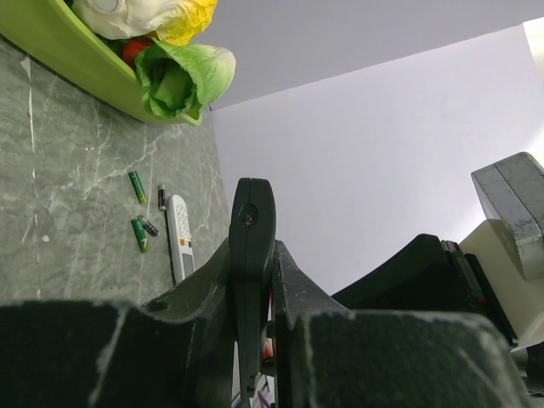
(1) What depth would a depth sensor at the camera report for the slim black bar remote control at (x=252, y=217)?
Solution: 4.0 inches
(2) What's the z-distance of pixel (x=132, y=85) from the camera?
Solution: 13.5 inches
(3) How far away from the viewer does pixel (x=122, y=222) sit?
Solution: 15.4 inches
(4) What distance separates pixel (x=144, y=17) from the camera?
Solution: 10.6 inches
(5) How far back from the lens is pixel (x=437, y=100)?
Solution: 34.4 inches
(6) Okay, pixel (x=92, y=25) versus pixel (x=341, y=302): which one's closer to the camera?
Solution: pixel (x=341, y=302)
(7) What's the distance from my viewpoint to pixel (x=65, y=59)?
Solution: 11.9 inches
